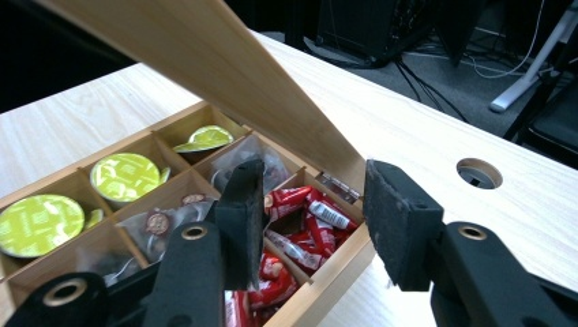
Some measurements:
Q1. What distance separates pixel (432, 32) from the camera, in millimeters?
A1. 1964mm

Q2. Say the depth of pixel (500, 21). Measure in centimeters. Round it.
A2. 184cm

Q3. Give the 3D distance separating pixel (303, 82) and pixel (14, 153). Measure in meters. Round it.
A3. 0.41m

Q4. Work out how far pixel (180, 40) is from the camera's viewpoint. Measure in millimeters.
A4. 46mm

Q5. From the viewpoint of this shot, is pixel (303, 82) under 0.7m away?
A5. yes

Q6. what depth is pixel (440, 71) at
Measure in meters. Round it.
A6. 1.75m

